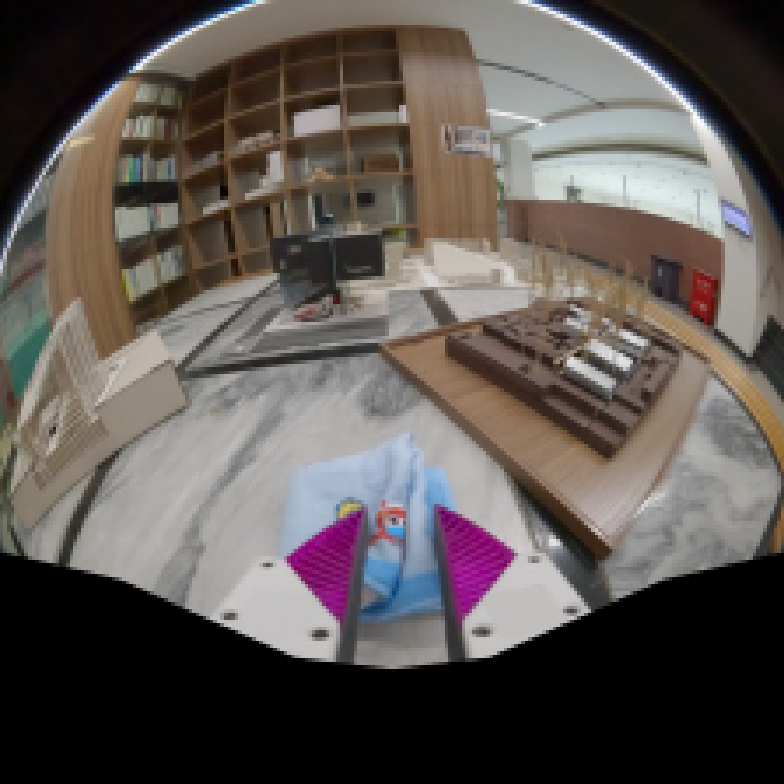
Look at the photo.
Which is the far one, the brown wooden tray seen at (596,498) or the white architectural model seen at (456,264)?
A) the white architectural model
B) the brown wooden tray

A

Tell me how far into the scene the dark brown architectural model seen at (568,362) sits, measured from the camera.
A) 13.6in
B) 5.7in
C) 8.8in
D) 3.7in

A

